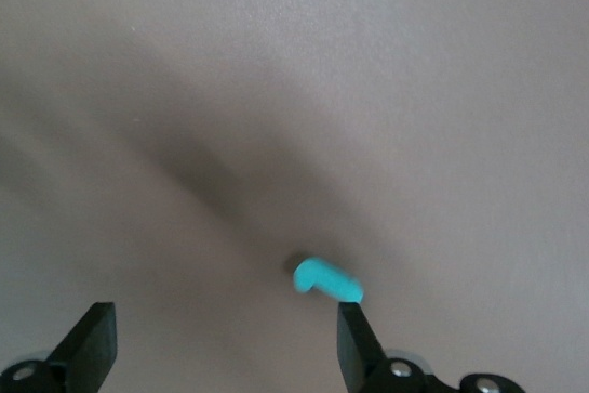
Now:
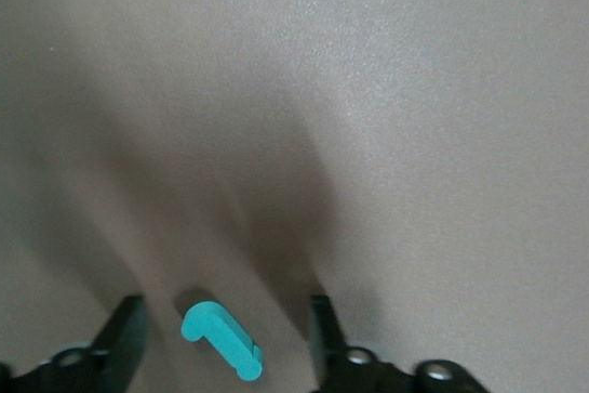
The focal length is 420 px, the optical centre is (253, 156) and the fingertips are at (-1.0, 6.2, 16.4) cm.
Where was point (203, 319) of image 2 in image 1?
[310, 272]
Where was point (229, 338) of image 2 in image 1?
[333, 280]
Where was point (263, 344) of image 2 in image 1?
[358, 274]
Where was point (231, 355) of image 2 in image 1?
[338, 290]
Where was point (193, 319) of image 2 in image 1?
[304, 275]
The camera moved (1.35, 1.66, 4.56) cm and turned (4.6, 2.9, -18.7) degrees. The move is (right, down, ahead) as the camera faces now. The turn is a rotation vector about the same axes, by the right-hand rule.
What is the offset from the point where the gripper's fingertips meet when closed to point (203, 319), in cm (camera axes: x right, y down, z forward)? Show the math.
In image 1: (310, 272)
Lens distortion: small
With the camera's turn undone = (310, 272) rotated by (-4.6, -2.9, 18.7) degrees = (243, 317)
Parallax in x = 243 - 203 = 40 px
Pixels from centre = 243 - 253 = -10 px
Depth = (focal length × move right - pixels from centre × move ahead) / parallax = (420 × 1.35 - (-10) × 4.56) / 40 = (567 - (-45.6)) / 40 = 612.6 / 40 = 15.3 cm
Right of the camera = (x - centre x) × depth / focal length = (203 - 253) × 15.3 / 420 = -1.8 cm
Down from the camera = (y - centre y) × depth / focal length = (319 - 156) × 15.3 / 420 = 5.9 cm
Offset = (right, down, depth) - fingertips = (-1.8, 5.9, 15.3) - (-1.0, 6.2, 16.4) = (-0.8, -0.3, -1.1) cm
Between the fingers? yes
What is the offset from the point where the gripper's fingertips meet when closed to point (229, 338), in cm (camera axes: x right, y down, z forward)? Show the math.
In image 1: (333, 280)
Lens distortion: small
With the camera's turn undone = (333, 280) rotated by (-4.6, -2.9, 18.7) degrees = (263, 333)
Parallax in x = 263 - 229 = 34 px
Pixels from centre = 263 - 253 = 10 px
Depth = (focal length × move right - pixels from centre × move ahead) / parallax = (420 × 1.35 - 10 × 4.56) / 34 = (567 - 45.6) / 34 = 521.4 / 34 = 15.3 cm
Right of the camera = (x - centre x) × depth / focal length = (229 - 253) × 15.3 / 420 = -0.9 cm
Down from the camera = (y - centre y) × depth / focal length = (338 - 156) × 15.3 / 420 = 6.6 cm
Offset = (right, down, depth) - fingertips = (-0.9, 6.6, 15.3) - (-1.0, 6.2, 16.4) = (0.1, 0.4, -1.1) cm
Between the fingers? yes
